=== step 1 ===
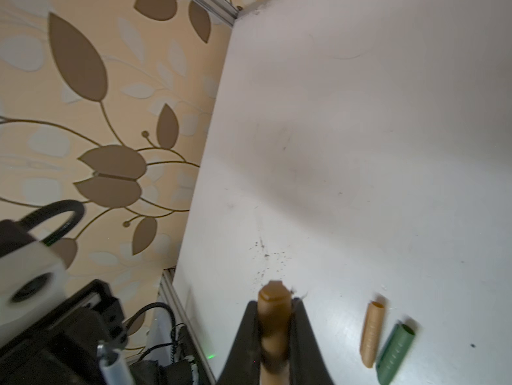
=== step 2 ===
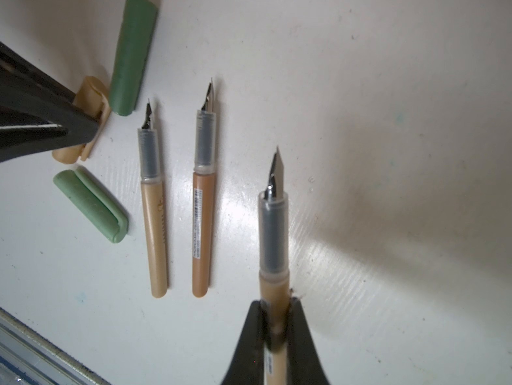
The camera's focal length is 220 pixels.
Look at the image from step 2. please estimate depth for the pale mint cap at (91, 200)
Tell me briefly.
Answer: Its depth is about 6.3 inches.
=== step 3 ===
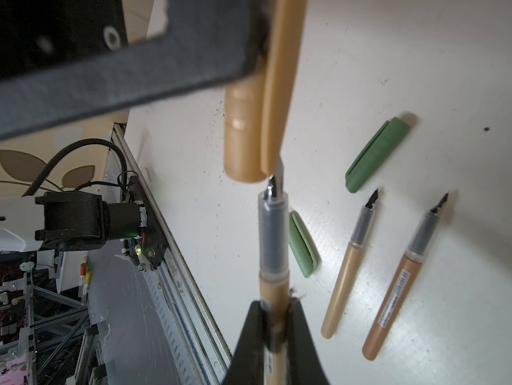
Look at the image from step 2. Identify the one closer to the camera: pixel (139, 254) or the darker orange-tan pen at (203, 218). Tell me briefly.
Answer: Going with the darker orange-tan pen at (203, 218).
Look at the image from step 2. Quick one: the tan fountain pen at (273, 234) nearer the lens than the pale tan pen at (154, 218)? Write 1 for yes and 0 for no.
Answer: 1
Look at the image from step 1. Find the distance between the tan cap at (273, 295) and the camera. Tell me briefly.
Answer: Approximately 3.2 inches.
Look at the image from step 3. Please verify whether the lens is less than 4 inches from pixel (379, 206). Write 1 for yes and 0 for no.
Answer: 0
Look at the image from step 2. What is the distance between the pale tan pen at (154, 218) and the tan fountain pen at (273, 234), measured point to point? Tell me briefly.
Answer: Just about 3.8 inches.
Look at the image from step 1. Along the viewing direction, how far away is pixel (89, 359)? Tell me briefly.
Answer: It's about 6.8 inches away.
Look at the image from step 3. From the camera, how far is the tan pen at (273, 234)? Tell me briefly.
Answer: Approximately 3.0 inches.
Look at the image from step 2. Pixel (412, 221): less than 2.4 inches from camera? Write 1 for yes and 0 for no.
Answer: 0
